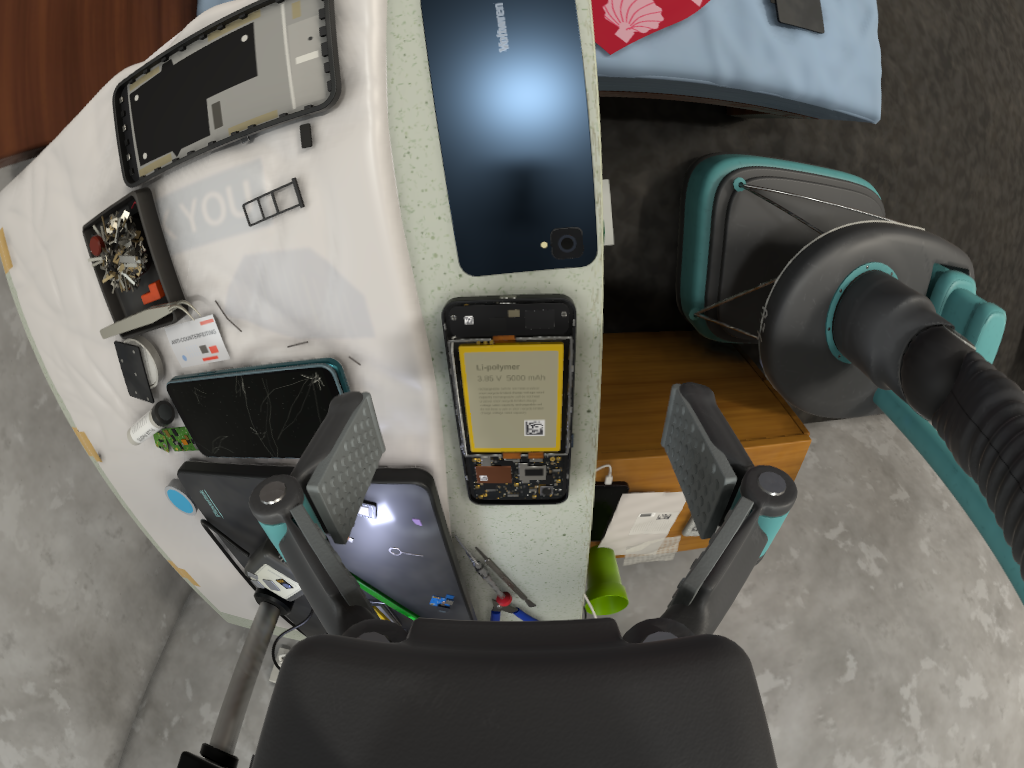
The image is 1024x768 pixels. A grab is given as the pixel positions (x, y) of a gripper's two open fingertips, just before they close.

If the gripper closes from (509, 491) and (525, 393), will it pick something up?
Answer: No

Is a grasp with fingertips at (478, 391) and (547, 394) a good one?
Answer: No

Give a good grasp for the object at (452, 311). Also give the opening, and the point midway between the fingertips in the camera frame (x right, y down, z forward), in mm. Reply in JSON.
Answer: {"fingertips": [[445, 416], [584, 413]], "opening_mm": 90, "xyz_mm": [2, 20, 269]}

